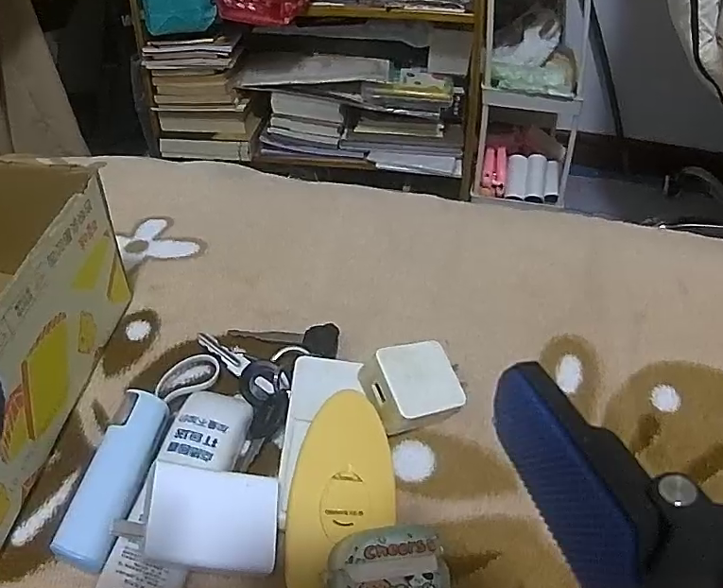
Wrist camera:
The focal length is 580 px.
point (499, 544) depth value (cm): 28.2
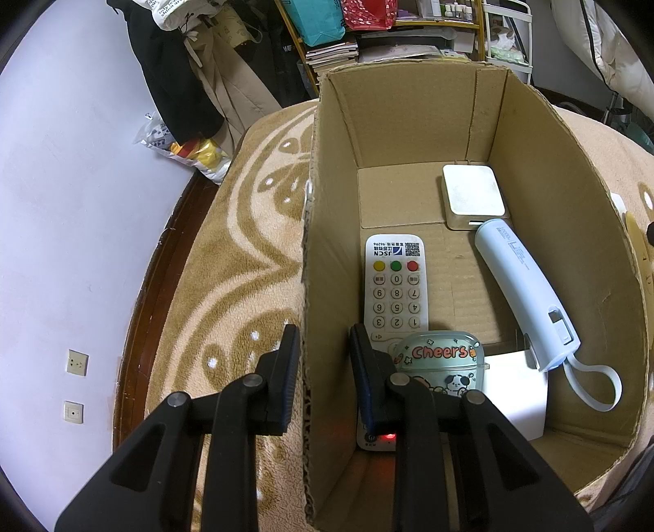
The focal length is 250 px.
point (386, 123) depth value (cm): 17.5
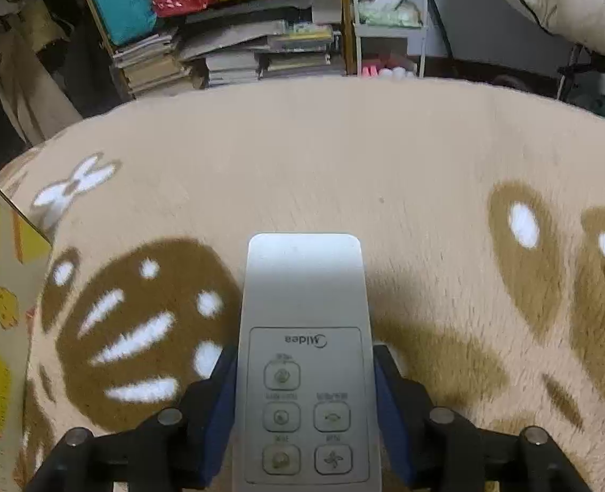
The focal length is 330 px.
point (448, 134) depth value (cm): 21.3
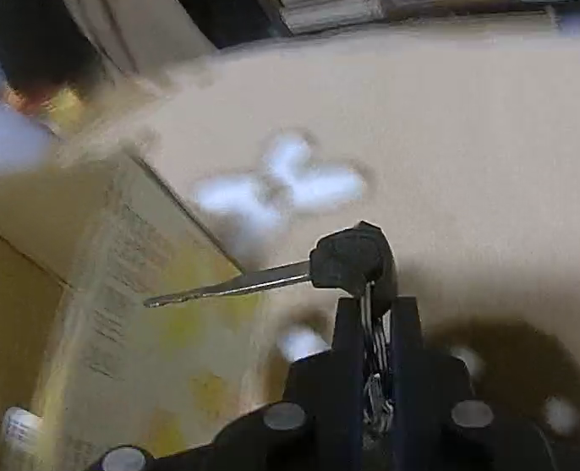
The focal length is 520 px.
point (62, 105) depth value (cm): 101.7
